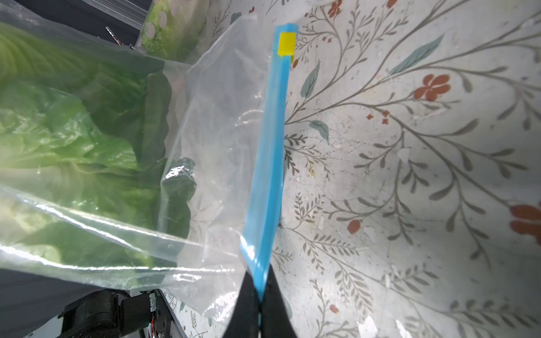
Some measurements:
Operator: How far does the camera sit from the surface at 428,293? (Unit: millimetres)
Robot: 105 mm.
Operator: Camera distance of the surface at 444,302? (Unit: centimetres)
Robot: 10.0 cm.
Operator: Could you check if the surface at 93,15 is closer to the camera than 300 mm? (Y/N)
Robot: N.
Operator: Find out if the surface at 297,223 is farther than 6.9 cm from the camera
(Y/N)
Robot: Y.
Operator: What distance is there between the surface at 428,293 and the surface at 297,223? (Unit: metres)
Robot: 0.092 m.
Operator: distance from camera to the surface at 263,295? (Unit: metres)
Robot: 0.074 m.
